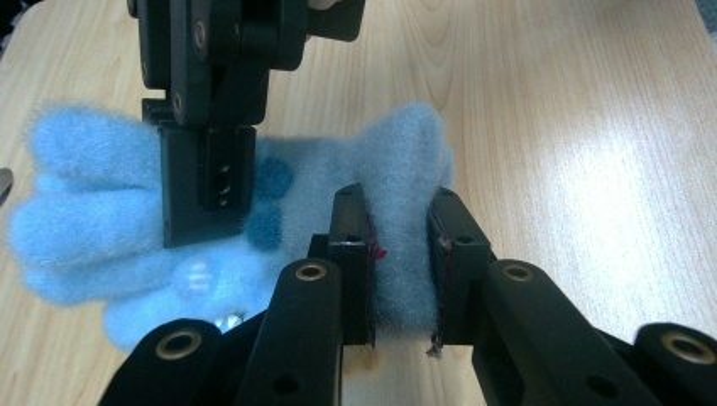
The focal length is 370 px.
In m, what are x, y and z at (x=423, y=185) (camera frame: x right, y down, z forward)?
(0.016, -0.005, 0.091)

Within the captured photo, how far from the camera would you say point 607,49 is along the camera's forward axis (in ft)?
0.606

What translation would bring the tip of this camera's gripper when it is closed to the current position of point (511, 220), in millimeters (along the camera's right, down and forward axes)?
(62, 1, 57)

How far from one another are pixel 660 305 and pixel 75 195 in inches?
8.02

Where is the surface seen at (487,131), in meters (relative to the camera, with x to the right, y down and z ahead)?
(0.067, -0.038, 0.191)

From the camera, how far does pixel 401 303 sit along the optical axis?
0.264ft

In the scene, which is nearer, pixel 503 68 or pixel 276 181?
pixel 276 181

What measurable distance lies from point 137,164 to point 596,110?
0.194 m

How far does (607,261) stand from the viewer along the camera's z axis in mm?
153

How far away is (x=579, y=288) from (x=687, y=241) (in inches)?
1.78

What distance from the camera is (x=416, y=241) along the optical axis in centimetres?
8.4

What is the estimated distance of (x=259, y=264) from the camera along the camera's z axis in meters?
0.101

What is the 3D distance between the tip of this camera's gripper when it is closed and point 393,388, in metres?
0.089

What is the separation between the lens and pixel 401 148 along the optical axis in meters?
0.095

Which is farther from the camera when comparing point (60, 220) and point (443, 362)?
point (443, 362)

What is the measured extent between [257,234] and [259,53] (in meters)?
0.048

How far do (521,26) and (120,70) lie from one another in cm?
32.6

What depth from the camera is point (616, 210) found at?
0.158 meters

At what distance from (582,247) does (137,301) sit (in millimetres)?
169

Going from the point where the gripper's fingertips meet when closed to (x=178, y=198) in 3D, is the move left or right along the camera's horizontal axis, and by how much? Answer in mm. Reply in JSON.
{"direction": "left", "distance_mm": 53}

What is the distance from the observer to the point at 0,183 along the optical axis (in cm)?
32.3

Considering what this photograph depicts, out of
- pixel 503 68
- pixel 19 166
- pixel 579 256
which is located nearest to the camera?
pixel 579 256

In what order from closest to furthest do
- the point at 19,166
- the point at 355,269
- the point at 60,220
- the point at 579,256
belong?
the point at 355,269 < the point at 60,220 < the point at 579,256 < the point at 19,166

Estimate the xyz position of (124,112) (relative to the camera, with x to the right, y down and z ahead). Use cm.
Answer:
(-19.3, -7.5, 30.0)

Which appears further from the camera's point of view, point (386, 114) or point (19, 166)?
point (19, 166)

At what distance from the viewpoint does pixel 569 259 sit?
158 mm

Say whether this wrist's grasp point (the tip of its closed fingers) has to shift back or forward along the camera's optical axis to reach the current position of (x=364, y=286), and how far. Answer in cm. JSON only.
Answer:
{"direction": "back", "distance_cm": 3.9}
